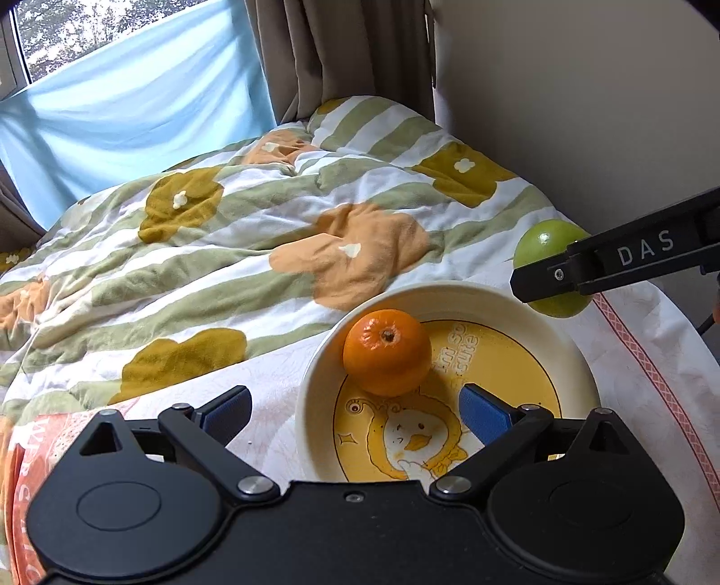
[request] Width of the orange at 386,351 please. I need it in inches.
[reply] 2.3 inches.
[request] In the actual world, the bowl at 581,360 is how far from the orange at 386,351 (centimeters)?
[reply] 14.0 centimeters.
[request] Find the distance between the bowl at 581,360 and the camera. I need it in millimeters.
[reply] 195 millimeters.
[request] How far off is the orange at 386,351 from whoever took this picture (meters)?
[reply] 0.203 meters.
